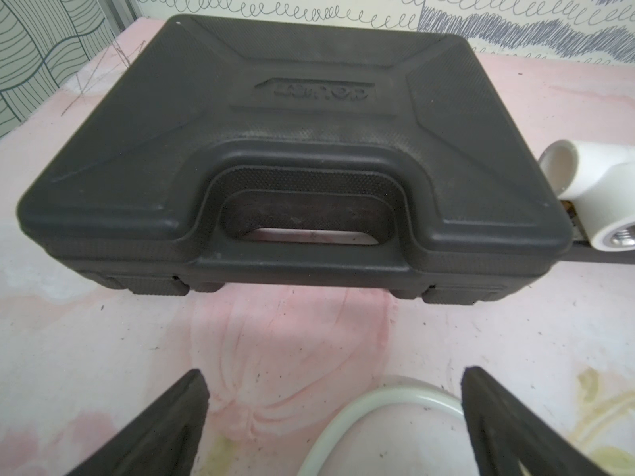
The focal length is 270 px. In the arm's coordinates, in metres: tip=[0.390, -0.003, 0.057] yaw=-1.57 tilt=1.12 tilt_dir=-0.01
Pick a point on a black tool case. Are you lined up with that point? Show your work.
Black tool case: pixel (258, 124)
Where the gripper would land if lowered straight down: (332, 400)
Error right in the image ≈ -0.037 m
Error up in the image ≈ 0.100 m
Image right, in the arm's axes = (cos(yaw), sin(yaw)) = (cos(-1.57), sin(-1.57)) = (0.001, -1.000)
Image up, in the arm's axes = (-sin(yaw), cos(yaw)) = (1.000, 0.001)
Move = error right × image right + error up × image up = -0.037 × (0.001, -1.000) + 0.100 × (1.000, 0.001) = (0.100, 0.037) m
Target = tip + move = (0.390, -0.003) + (0.100, 0.037) = (0.490, 0.034) m
Distance to move = √(0.100² + 0.037²) = 0.107 m
Lined up (within 0.02 m)? 0.107 ≥ 0.02, so no
